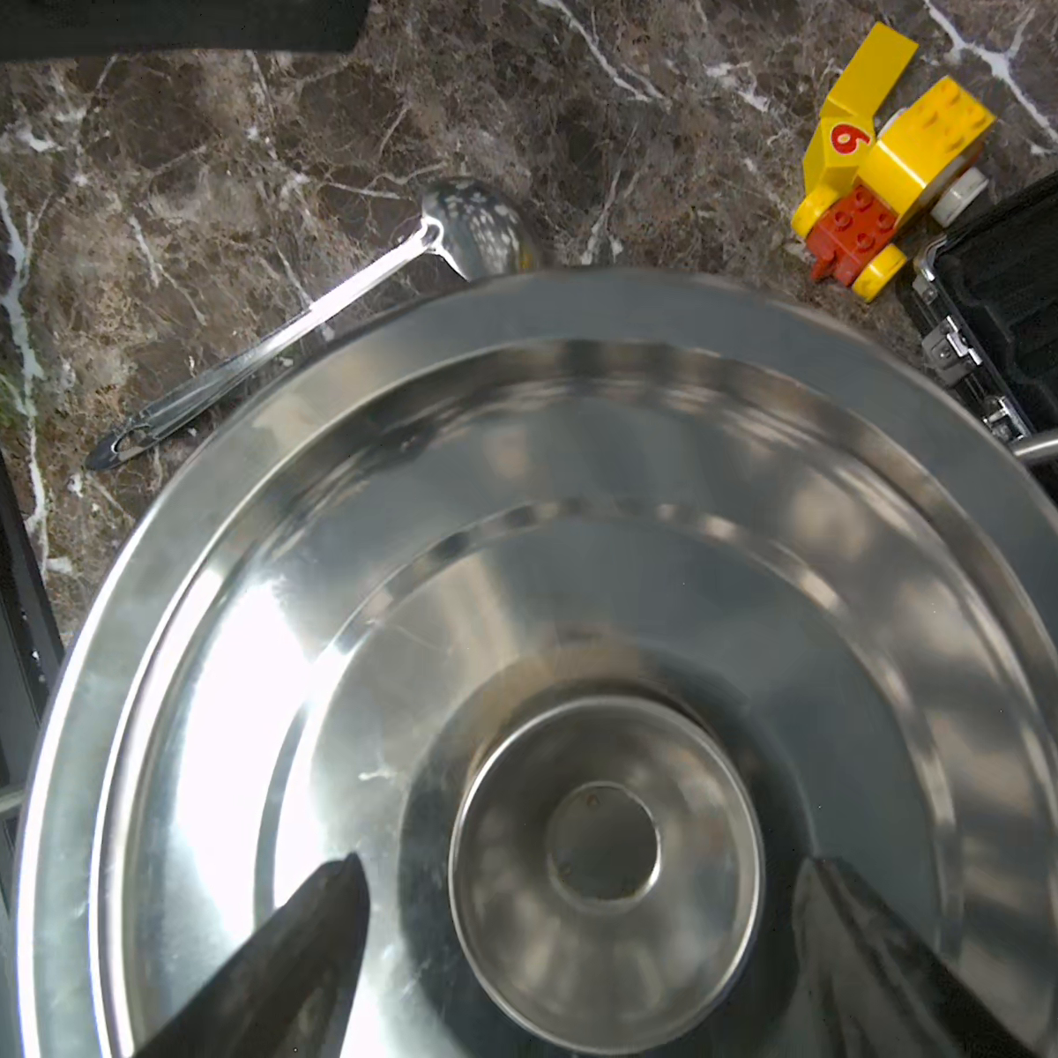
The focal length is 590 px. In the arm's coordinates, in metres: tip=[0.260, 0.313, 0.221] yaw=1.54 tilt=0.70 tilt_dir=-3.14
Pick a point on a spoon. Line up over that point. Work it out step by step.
Spoon: pixel (473, 233)
Where the gripper would land: (587, 753)
Gap right in the image ≈ -0.061 m
Gap up in the image ≈ 0.243 m
Image right, in the arm's axes = (cos(yaw), sin(yaw)) = (cos(1.54), sin(1.54)) = (0.031, 1.000)
Image up, in the arm's axes = (-sin(yaw), cos(yaw)) = (-1.000, 0.031)
Move = gap right · image right + gap up · image up = -0.061 · (0.031, 1.000) + 0.243 · (-1.000, 0.031) = (-0.245, -0.053) m
Target = tip + move = (0.260, 0.313) + (-0.245, -0.053) = (0.015, 0.260) m
Distance to move = √((-0.245)² + (-0.053)²) = 0.251 m
Lined up before the move (within 0.02 m)? 0.251 ≥ 0.02, so no
